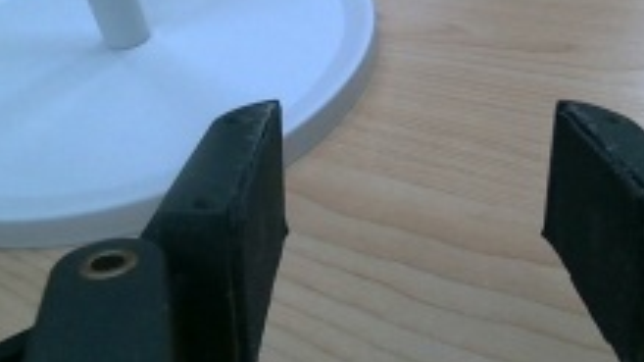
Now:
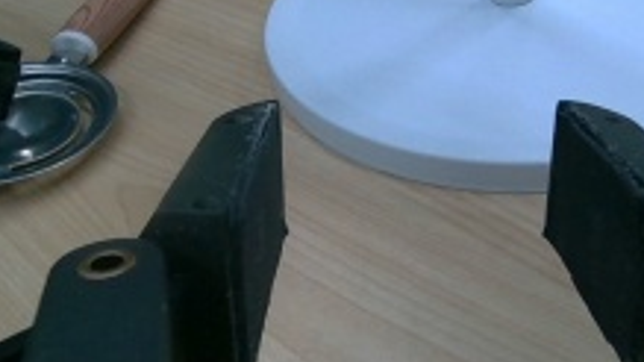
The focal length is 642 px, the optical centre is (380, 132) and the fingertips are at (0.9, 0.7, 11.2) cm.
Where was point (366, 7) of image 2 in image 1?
out of view
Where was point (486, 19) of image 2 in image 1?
[99, 65]
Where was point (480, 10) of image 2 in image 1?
[95, 56]
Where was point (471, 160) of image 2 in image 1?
[36, 217]
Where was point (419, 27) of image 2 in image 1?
[27, 81]
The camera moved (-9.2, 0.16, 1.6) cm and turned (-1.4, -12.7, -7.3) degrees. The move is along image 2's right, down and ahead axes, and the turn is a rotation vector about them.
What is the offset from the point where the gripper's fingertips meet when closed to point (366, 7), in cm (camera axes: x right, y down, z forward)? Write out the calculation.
Match in image 1: out of view, so can't triangulate
Estimated depth ≈ 27.4 cm
Right of the camera = (x - centre x) × depth / focal length = (366 - 380) × 27.4 / 642 = -0.6 cm
Down from the camera = (y - centre y) × depth / focal length = (7 - 132) × 27.4 / 642 = -5.3 cm
From the fingertips = (right, down, depth) - fingertips = (-0.6, -5.3, 27.4) - (0.9, 0.7, 11.2) = (-1.5, -6.0, 16.2) cm
Between the fingers? no
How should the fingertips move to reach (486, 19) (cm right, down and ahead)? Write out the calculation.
Match in image 1: (99, 65)
Lens distortion: small
Corrected for the turn = (99, 65) rotated by (1.4, 12.7, 7.3) degrees = (266, 30)
Shift in x = 266 - 486 = -220 px
Pixels from centre = 266 - 380 = -114 px
Depth = (focal length × move right - pixels from centre × move ahead) / shift = (642 × (-9.2) - (-114) × 1.6) / (-220) = (-5906.4 - (-182.4)) / (-220) = -5724 / (-220) = 26.0 cm
Right of the camera = (x - centre x) × depth / focal length = (486 - 380) × 26.0 / 642 = 4.3 cm
Down from the camera = (y - centre y) × depth / focal length = (19 - 132) × 26.0 / 642 = -4.6 cm
From the fingertips = (right, down, depth) - fingertips = (4.3, -4.6, 26.0) - (0.9, 0.7, 11.2) = (3.4, -5.3, 14.8) cm
Between the fingers? no
